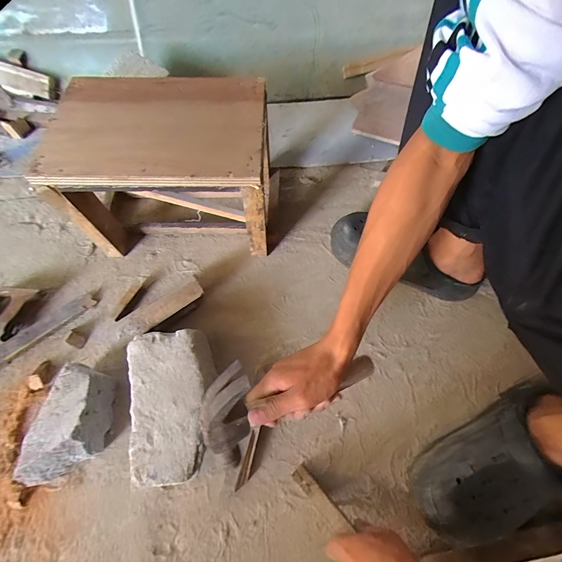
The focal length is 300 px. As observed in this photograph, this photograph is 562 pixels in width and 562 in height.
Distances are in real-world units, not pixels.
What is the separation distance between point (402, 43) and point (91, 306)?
37.06 inches

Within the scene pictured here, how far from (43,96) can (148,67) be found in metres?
0.325

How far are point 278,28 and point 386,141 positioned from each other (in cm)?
39.4

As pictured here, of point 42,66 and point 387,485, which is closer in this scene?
point 387,485

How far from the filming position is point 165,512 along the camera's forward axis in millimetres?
422

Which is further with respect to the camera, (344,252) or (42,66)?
(42,66)

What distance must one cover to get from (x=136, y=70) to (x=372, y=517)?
2.889ft

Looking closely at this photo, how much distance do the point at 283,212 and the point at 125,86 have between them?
1.123ft

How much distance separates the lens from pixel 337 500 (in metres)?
0.423

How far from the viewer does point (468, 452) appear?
1.276 ft

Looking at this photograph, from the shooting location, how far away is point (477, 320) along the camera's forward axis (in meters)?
0.543

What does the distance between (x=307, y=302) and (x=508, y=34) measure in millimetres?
420

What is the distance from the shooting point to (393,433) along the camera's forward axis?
1.517ft

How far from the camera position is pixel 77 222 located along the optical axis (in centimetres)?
49.9

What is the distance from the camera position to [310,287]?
1.880 ft

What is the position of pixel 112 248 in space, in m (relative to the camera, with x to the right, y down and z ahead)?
(-0.318, -0.062, 0.570)

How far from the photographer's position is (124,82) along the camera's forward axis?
1.588 feet

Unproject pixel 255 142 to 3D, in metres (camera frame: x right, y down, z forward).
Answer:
(-0.038, -0.201, 0.439)

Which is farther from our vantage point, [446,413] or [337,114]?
[337,114]

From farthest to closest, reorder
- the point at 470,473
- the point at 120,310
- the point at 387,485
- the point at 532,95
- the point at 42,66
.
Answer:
the point at 42,66
the point at 120,310
the point at 387,485
the point at 470,473
the point at 532,95

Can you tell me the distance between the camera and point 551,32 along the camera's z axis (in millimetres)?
207

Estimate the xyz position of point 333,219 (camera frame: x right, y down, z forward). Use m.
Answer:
(0.110, -0.130, 0.636)

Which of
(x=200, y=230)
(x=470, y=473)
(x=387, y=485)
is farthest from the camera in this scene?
(x=200, y=230)
